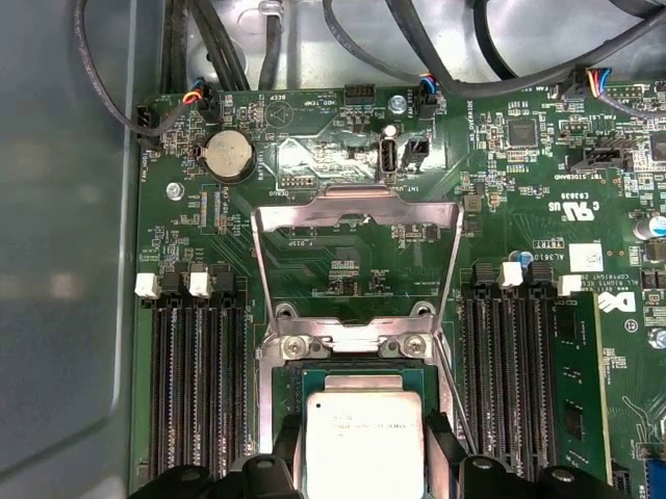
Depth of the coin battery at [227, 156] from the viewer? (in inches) 6.6 inches.
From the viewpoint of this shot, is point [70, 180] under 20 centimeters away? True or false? True.
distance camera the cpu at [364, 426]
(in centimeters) 14.5 centimeters.
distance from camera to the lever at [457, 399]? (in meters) 0.160 meters.
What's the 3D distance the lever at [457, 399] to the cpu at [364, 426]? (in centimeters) 4.0 centimeters.
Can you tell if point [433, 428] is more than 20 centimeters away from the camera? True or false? False.
